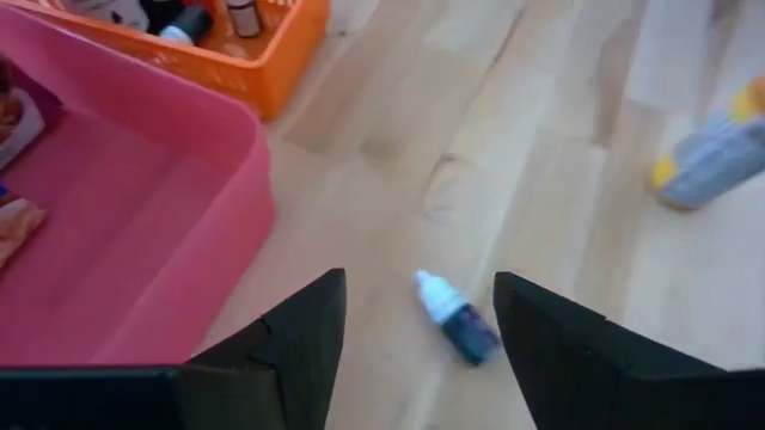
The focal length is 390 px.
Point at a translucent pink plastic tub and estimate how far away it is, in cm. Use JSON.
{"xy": [145, 172], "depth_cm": 21.4}
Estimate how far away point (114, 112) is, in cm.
20.8
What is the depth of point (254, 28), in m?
0.25
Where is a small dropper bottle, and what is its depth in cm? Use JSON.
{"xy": [452, 312], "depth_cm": 17.4}
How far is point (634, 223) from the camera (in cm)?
21.0
